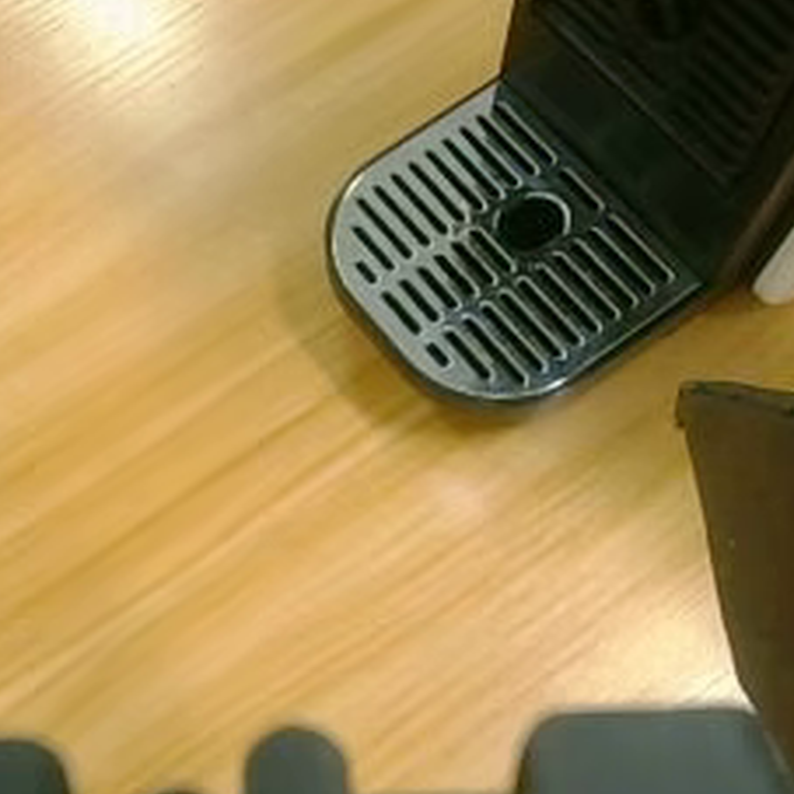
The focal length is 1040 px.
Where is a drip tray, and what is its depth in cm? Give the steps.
Location: (487, 257)
Edge pixels: (391, 151), (594, 368)
Size in the image = √((594 - 391)² + (368 - 151)²) = 297 px
True size ≈ 8.1 cm
Distance = focal length × true size / size in the image = 1040 × 8.1 / 297 = 28.4 cm
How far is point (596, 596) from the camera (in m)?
0.267
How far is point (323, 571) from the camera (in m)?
0.272
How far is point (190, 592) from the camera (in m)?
0.272
